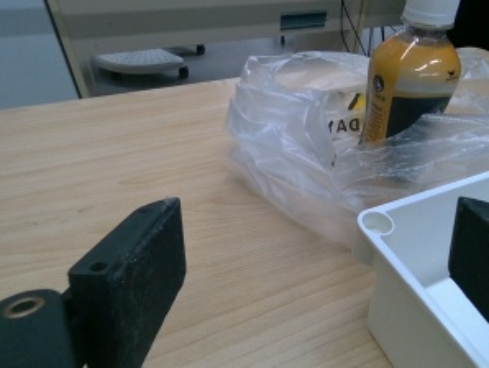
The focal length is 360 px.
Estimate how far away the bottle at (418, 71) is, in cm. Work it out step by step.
Physical size ≈ 5.6 cm
Edge pixels: (370, 67), (460, 76)
Size in pixels = sqrt((460 - 370)^2 + (76 - 67)^2) = 90 px
Depth = focal length * physical size / size in pixels = 360 * 5.6 / 90 = 22.4 cm
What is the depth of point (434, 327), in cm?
15.1
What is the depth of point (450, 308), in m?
0.235
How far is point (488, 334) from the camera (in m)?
0.221
